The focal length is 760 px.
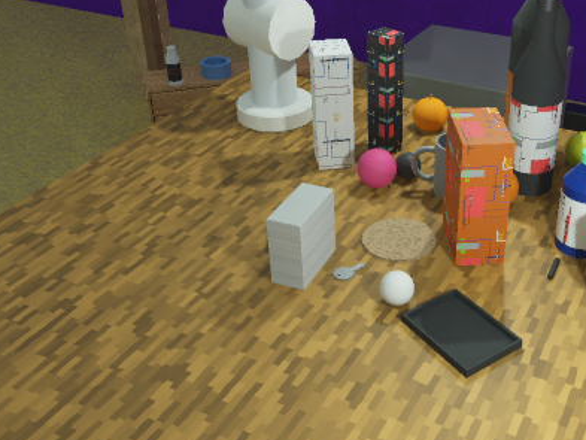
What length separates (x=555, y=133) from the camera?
108.6cm

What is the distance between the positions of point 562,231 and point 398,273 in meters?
0.25

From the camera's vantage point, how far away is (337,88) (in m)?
1.17

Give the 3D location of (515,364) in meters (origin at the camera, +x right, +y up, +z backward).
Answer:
(0.249, -0.163, -0.835)

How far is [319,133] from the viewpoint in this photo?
120.5cm

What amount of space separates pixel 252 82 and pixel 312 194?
1.469ft

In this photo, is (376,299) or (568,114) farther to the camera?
(568,114)

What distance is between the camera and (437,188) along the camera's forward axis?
114.2 centimetres

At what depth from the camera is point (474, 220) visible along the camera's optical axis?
37.67 inches

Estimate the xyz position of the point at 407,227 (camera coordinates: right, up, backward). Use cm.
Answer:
(16.4, -1.1, -107.5)

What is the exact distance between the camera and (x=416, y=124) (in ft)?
4.36

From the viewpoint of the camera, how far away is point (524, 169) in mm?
1113

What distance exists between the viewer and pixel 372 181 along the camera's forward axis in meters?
1.15

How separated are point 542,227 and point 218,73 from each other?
1.77m

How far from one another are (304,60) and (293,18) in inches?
59.61
